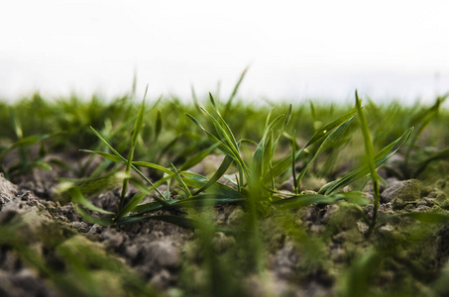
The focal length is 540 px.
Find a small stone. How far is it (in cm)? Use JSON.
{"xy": [401, 191], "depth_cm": 41.5}
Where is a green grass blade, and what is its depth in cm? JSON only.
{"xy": [370, 162], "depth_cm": 33.3}
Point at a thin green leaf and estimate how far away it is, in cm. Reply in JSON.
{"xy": [365, 169], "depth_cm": 36.4}
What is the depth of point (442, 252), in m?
0.342
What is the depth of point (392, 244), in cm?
34.1
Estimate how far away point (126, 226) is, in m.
0.369
